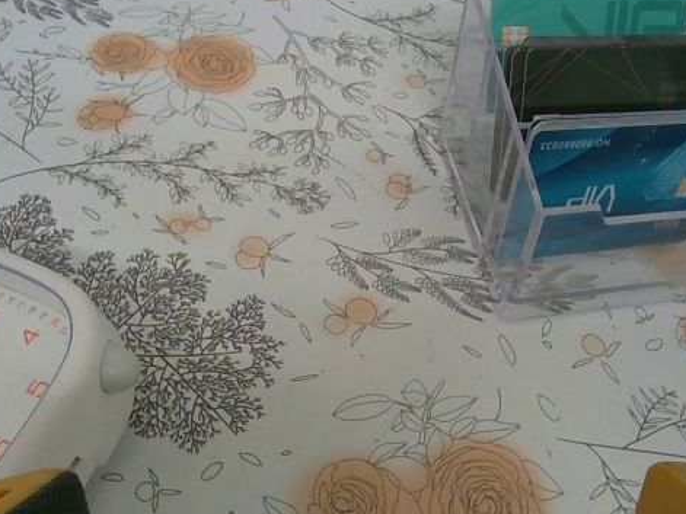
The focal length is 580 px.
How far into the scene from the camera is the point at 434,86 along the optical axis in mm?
284

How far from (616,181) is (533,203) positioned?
0.147 feet

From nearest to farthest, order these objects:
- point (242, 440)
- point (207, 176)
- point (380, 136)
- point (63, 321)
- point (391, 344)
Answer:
point (63, 321)
point (242, 440)
point (391, 344)
point (207, 176)
point (380, 136)

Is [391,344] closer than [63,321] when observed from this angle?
No

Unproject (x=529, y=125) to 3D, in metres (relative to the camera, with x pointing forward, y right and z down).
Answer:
(0.201, 0.065, -0.046)

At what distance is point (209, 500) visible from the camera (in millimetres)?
172

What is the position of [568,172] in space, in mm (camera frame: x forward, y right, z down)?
(206, 81, -30)

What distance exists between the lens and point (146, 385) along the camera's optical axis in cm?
18.9

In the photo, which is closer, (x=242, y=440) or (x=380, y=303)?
(x=242, y=440)

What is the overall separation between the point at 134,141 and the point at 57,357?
123 mm

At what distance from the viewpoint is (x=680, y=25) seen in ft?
0.783

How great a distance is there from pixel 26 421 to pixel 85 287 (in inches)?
3.04

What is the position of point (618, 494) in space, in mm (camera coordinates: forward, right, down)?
(188, 93, 80)

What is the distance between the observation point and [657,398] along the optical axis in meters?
0.209

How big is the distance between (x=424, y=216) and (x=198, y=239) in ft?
0.302

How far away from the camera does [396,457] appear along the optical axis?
0.186 m

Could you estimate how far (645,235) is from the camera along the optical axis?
0.233 metres

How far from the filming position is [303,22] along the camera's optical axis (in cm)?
29.7

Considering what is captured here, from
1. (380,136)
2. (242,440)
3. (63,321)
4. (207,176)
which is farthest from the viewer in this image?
(380,136)

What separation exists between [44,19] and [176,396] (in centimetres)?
20.0

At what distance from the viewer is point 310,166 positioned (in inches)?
9.73

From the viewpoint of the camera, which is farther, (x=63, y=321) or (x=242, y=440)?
(x=242, y=440)

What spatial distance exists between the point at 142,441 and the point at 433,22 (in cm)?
25.2
